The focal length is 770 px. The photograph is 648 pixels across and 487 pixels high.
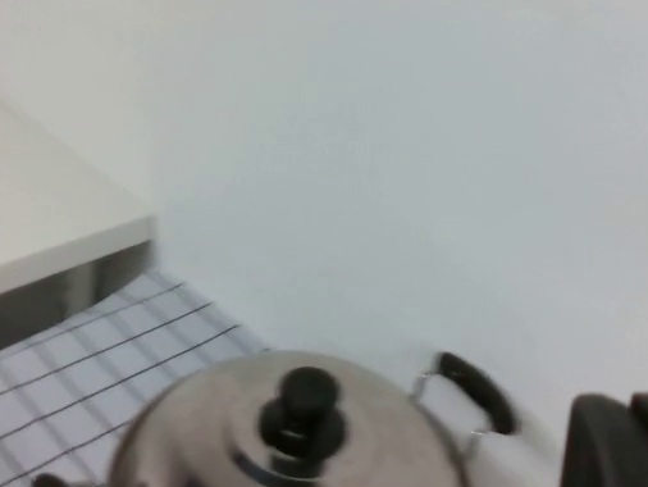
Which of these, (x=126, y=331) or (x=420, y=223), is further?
(x=126, y=331)

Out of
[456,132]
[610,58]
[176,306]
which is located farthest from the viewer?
[176,306]

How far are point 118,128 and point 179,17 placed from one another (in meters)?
0.188

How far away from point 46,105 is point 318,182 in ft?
1.559

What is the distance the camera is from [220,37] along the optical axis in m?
0.705

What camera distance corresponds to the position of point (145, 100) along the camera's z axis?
2.697ft

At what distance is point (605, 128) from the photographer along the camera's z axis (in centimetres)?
48.0

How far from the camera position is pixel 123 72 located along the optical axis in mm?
835

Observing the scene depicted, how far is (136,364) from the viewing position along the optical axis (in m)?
0.762

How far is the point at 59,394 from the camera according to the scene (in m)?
0.715

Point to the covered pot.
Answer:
[291, 469]

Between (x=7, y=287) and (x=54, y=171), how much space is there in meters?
0.206

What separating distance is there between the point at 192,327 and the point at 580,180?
45.9 centimetres

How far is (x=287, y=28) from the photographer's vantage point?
642mm

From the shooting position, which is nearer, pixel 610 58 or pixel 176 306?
pixel 610 58

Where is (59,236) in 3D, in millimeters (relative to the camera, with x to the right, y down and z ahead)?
(-278, -7, 817)

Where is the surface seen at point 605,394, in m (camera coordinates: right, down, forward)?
(0.193, 0.104, 0.541)

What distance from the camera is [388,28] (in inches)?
22.47
